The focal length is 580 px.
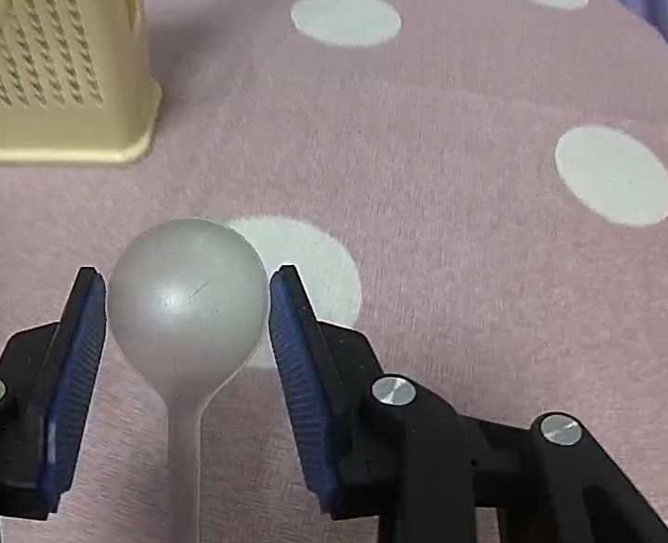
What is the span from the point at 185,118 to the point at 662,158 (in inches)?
10.38

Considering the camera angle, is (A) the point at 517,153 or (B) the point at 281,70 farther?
(B) the point at 281,70

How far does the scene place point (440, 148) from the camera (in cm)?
27.3

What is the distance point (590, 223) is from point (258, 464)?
17.8 cm

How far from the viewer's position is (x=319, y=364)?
0.093 meters

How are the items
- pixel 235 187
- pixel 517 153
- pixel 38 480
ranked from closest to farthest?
pixel 38 480, pixel 235 187, pixel 517 153

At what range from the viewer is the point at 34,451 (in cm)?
6.9

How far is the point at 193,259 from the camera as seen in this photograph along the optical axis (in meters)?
0.129

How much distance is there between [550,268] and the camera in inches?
9.30

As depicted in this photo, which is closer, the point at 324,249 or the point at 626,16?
the point at 324,249

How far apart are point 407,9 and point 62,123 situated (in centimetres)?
23.5

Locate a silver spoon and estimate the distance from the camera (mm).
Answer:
[187,320], 123 mm

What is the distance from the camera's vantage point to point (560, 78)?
1.032ft

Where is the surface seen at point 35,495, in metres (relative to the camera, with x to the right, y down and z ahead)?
(-0.036, 0.032, 0.064)

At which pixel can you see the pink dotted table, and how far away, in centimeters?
(420, 208), 25.1 centimeters

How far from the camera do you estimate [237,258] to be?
0.133m

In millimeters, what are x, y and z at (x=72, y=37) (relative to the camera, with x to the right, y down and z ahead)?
(-101, -90, 194)

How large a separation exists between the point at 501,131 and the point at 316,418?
0.775ft

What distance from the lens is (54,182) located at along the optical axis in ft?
0.795
